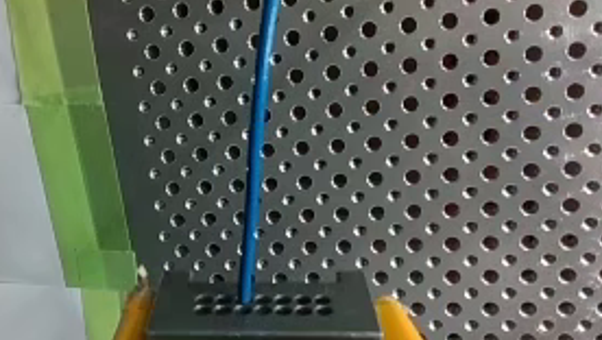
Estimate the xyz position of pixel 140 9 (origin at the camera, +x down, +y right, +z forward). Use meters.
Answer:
(-0.089, -0.089, 0.368)

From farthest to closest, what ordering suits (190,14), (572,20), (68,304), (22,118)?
(68,304) > (22,118) > (190,14) > (572,20)

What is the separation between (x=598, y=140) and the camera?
352mm

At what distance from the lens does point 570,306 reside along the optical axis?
37.9cm

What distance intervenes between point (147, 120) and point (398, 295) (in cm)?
18.0

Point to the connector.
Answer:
(265, 325)

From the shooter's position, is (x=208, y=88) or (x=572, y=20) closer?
(x=572, y=20)

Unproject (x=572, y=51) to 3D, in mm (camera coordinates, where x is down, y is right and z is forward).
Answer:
(-58, 134, 343)

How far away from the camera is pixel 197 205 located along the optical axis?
0.39 metres

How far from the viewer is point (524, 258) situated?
0.37 metres

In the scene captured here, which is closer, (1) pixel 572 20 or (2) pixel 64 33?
(1) pixel 572 20

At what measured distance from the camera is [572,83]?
13.66 inches

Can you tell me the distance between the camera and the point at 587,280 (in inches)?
14.57

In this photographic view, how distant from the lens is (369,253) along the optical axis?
0.38 m

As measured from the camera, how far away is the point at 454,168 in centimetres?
36.6

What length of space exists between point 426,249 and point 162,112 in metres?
0.17

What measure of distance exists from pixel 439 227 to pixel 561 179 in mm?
67

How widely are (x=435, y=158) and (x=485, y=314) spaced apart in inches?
3.86

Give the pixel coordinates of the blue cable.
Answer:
[258,140]
